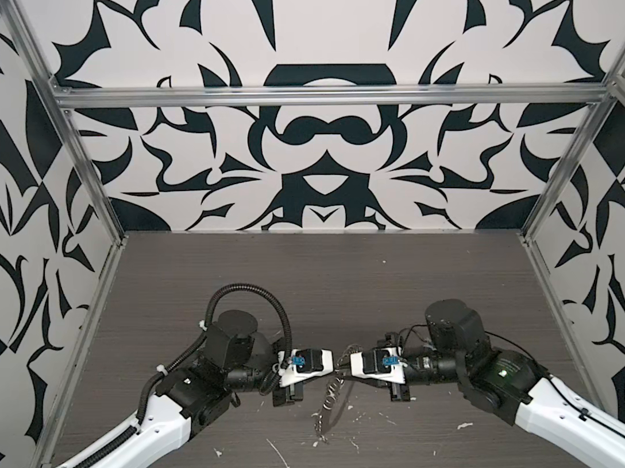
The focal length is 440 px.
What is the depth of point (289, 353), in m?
0.597
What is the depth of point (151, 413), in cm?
53.1
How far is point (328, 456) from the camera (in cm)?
84.8
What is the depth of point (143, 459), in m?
0.504
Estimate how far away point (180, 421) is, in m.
0.533
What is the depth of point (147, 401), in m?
0.539
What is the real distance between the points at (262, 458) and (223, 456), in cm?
7.8
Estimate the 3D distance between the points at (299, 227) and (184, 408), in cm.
78.7
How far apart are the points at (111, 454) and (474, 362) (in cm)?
45.5
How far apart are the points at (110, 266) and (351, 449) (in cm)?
82.3
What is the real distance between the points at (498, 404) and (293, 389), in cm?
28.1
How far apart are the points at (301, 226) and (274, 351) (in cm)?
61.8
